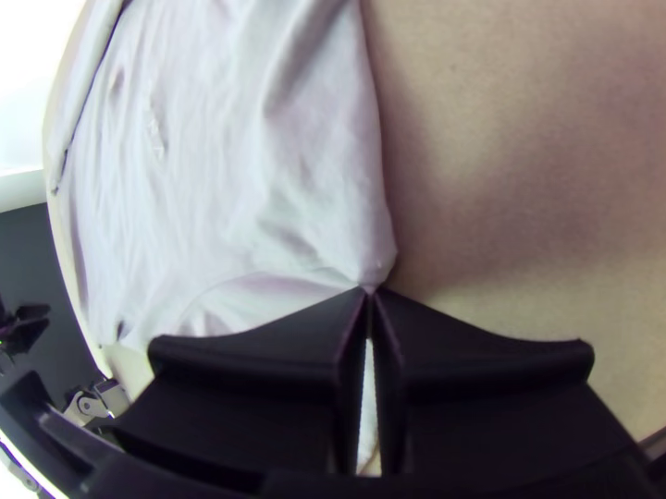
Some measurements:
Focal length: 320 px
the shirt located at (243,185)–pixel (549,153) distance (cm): 12.1
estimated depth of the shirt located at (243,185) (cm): 13.7
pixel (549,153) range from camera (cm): 7.4
